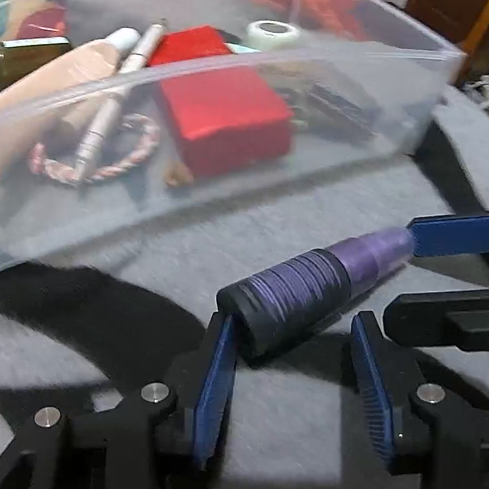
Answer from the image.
How far is it from the black-and-purple tube at (277,303) over to the white pen at (106,118)?
8.2 cm
How far is it from the tape roll at (264,36) over to the red box at (227,118)?
14.5 cm
Which of the black-and-purple tube at (277,303) and the tape roll at (264,36) is at the greater distance from the camera?
the tape roll
Farther one, the red box at (227,118) or the white pen at (106,118)?
the red box
